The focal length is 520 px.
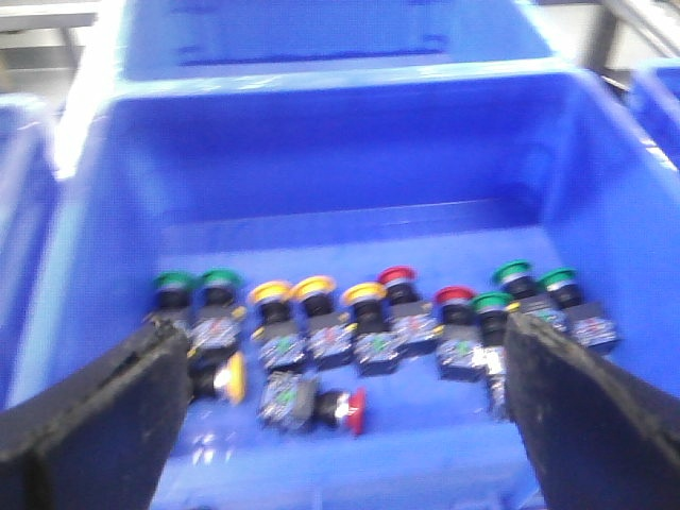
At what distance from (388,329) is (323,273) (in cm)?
9.9

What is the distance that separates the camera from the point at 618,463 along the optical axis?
77 millimetres

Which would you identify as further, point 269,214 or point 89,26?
point 89,26

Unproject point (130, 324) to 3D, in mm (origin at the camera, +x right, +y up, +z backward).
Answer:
(-164, -73, -407)

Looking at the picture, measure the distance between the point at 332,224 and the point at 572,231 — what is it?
0.773 feet

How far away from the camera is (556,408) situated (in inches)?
3.65

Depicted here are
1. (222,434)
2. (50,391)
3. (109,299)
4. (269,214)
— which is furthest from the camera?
(269,214)

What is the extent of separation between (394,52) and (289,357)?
527mm

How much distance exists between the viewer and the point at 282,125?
469mm

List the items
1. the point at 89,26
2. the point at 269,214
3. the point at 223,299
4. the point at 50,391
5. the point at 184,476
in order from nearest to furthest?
the point at 50,391
the point at 184,476
the point at 223,299
the point at 269,214
the point at 89,26

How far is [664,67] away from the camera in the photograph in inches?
18.87

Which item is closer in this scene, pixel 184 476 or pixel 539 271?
pixel 184 476

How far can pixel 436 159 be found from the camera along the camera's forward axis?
52.5 cm

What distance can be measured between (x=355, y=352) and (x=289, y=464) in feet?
0.638

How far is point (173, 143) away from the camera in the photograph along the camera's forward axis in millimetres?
467

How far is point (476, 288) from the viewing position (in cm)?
50.2

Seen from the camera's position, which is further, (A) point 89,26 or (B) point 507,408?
(A) point 89,26

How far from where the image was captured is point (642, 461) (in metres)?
0.072

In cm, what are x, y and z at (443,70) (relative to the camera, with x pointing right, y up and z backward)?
(9.2, 14.3, -46.7)

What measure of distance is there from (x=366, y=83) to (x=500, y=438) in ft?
1.005

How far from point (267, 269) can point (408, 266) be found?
0.140m

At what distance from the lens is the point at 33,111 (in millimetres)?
411

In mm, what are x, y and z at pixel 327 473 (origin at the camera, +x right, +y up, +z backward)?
(-6, -112, -243)
